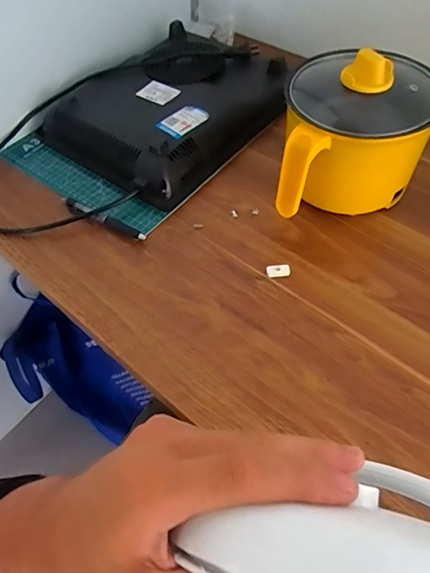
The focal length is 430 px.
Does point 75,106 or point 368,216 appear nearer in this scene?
point 368,216

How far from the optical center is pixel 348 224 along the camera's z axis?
0.526 meters

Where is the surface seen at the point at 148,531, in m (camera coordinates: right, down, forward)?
(-0.026, 0.096, 0.168)

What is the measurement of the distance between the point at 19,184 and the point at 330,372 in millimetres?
499

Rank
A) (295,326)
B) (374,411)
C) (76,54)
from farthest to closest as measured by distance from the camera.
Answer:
(76,54) > (295,326) > (374,411)

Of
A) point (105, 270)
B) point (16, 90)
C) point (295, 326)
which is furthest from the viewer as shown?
point (16, 90)

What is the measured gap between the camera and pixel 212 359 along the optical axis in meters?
0.439

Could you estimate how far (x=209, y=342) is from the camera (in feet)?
1.476

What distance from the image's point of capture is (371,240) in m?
0.514

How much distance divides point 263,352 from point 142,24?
0.640 metres

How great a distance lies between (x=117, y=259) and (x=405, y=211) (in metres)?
0.358

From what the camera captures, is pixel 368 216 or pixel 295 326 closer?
pixel 295 326

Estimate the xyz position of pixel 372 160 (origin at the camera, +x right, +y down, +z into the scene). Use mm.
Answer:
(174, -140, 477)

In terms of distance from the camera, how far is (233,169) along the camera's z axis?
0.601m

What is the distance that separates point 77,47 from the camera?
26.47 inches

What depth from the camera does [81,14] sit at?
2.111 ft

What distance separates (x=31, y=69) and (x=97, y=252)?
305 mm

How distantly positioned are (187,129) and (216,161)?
5.6 cm

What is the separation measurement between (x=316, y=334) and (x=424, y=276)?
0.152 meters

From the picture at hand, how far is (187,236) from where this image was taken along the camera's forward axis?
20.92 inches

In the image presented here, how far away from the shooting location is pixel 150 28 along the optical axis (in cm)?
77.2

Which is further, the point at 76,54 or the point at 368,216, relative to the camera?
the point at 76,54

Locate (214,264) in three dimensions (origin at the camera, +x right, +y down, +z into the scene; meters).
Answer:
(0.000, -0.026, 0.504)
